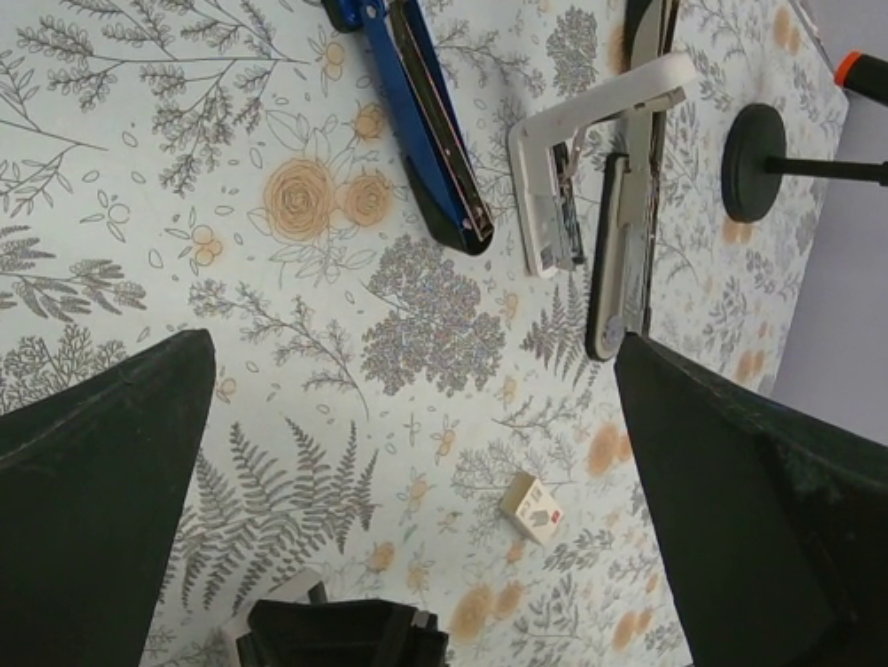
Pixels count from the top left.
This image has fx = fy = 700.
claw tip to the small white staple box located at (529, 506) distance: 0.37 metres
